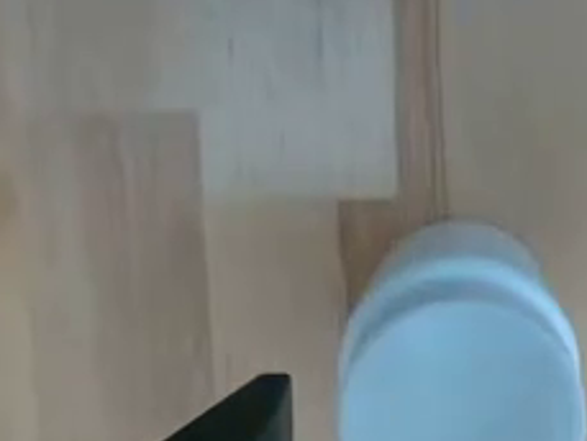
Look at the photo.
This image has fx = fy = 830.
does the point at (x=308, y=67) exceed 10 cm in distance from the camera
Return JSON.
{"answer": true}
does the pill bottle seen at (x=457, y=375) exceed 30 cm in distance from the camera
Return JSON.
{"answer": false}
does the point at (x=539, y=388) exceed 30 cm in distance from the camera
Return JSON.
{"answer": false}
